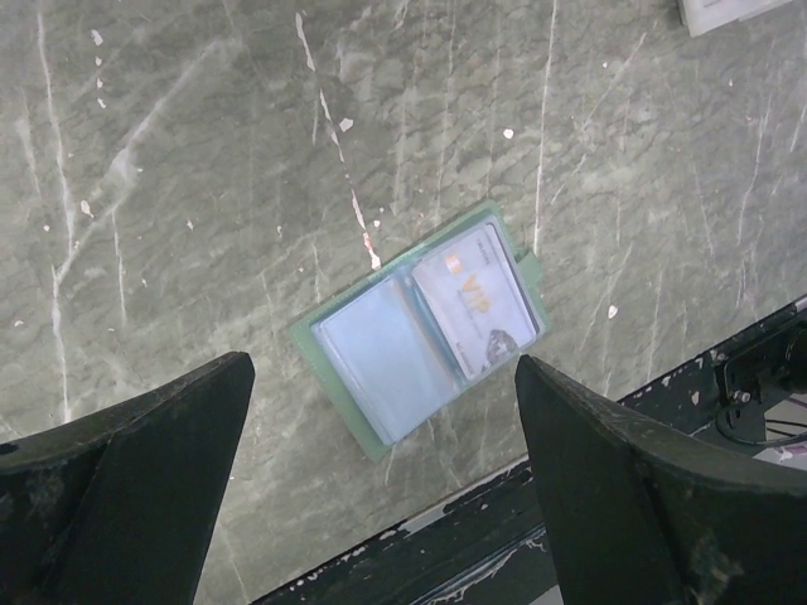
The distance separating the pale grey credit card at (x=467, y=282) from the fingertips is 174 millimetres.
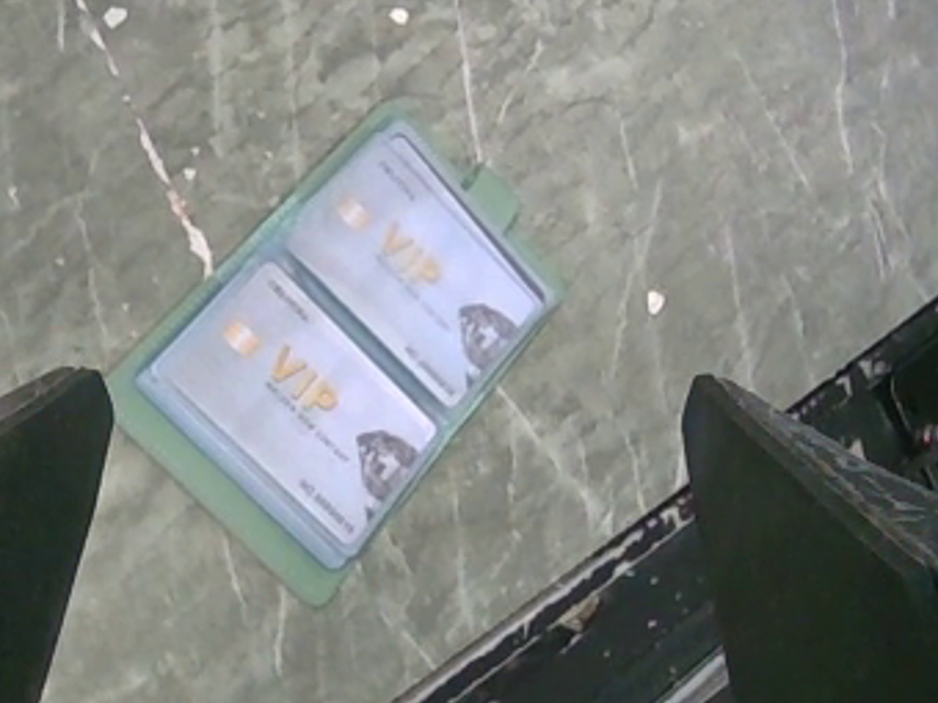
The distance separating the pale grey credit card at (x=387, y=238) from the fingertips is 243 millimetres.
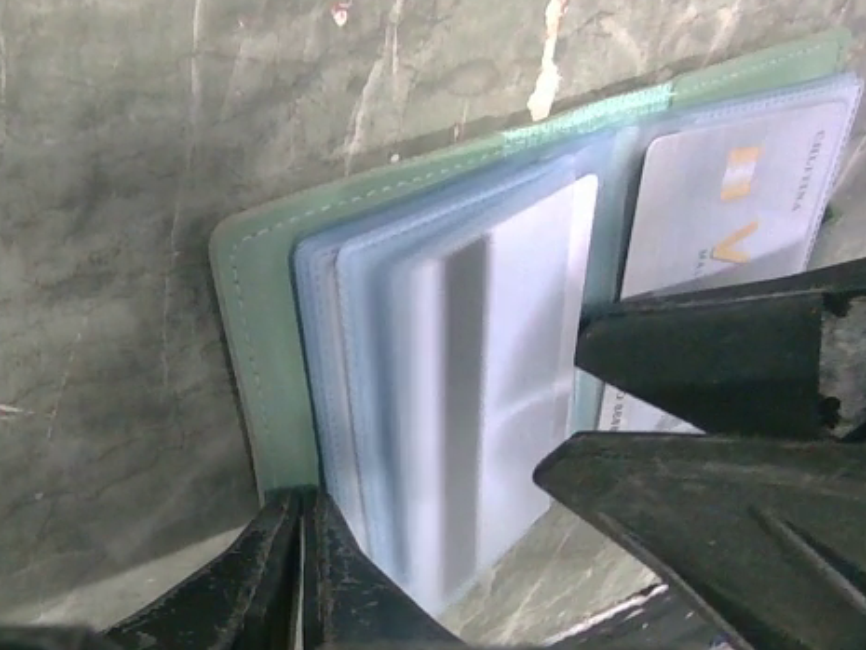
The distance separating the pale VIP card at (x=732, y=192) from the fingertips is 110 millimetres.
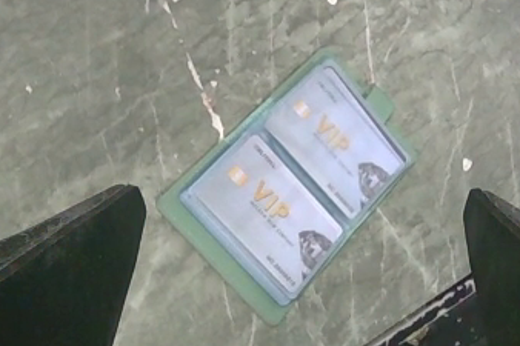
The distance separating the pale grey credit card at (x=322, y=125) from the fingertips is 245 millimetres.
